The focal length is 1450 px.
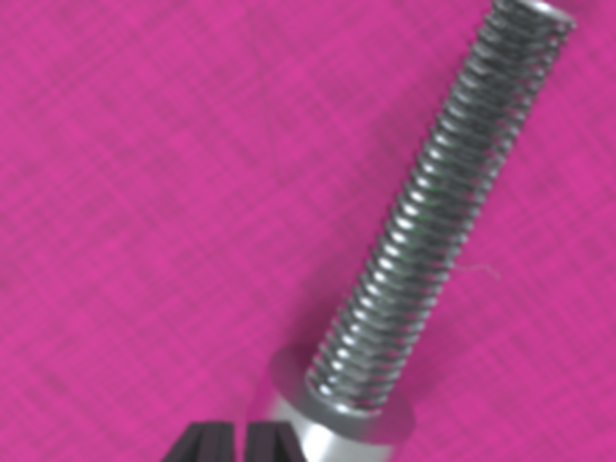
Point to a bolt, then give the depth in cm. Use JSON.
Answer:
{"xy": [417, 249], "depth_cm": 32.0}

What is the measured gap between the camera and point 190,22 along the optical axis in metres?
0.329

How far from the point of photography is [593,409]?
0.368 meters

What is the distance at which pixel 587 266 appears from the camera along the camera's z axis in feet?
1.151

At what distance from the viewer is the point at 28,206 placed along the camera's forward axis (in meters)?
0.350

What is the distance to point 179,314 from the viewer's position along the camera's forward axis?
0.361 meters

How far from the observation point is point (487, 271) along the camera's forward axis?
353 millimetres

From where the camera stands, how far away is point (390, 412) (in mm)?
348
